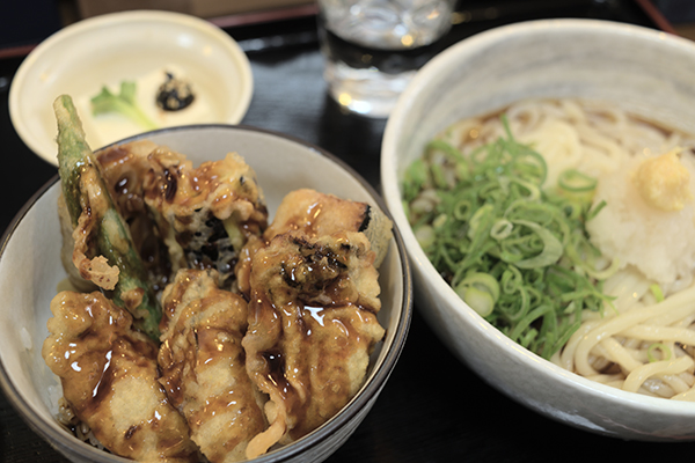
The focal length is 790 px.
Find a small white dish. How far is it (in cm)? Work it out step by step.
Position in the image: (132, 61)
Endpoints: (9, 92), (246, 59)
Size in the image = sqrt((246 - 9)^2 + (92 - 59)^2) = 239 px
Real size: about 10.2 cm
Depth = focal length * real size / size in the image = 790 * 10.2 / 239 = 33.7 cm
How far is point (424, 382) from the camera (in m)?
0.251
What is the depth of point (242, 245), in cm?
22.3
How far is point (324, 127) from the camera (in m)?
0.333
